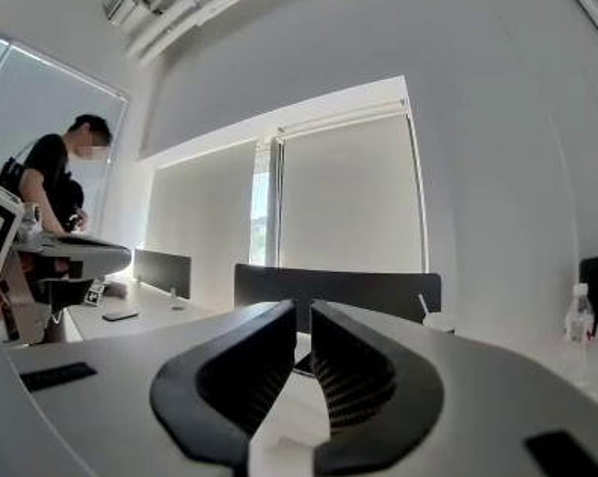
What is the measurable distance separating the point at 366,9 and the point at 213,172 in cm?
142.5

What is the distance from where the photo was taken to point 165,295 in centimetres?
137.0

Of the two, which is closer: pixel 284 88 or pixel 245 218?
pixel 284 88

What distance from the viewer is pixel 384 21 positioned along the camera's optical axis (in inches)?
30.70

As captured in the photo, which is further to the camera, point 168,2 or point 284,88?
point 168,2

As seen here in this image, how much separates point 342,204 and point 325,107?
1.668ft

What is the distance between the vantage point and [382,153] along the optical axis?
3.233 ft

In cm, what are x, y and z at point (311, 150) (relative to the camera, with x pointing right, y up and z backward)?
(7.0, 47.6, -116.6)

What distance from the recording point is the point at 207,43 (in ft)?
5.07

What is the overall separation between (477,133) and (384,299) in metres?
0.68

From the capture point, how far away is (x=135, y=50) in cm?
150.1

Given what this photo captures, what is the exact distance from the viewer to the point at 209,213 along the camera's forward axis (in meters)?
1.47

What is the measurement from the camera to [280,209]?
1.25 metres

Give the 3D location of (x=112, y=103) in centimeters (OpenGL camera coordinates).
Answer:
(-181.3, 117.3, -154.8)

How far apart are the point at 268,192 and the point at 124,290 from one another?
1024 mm

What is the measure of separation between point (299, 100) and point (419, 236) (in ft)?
2.83

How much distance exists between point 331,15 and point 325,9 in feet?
0.33

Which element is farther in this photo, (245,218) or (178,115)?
(178,115)

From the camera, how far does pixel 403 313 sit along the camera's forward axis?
67.3 centimetres

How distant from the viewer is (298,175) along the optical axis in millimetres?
1200

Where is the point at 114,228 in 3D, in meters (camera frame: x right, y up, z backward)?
(-1.633, 0.006, -1.724)
